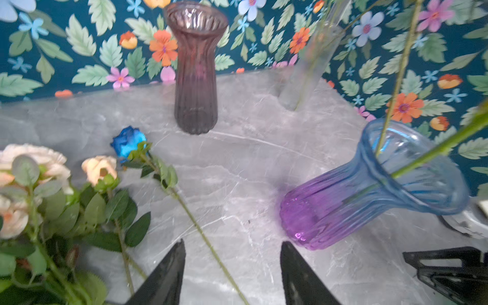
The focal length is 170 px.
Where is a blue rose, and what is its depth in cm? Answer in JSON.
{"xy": [128, 140], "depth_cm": 29.9}
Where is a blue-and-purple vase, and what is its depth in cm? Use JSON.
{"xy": [370, 189], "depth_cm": 17.2}
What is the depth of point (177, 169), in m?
0.354
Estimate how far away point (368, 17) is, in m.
0.545
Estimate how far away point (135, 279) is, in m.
0.250
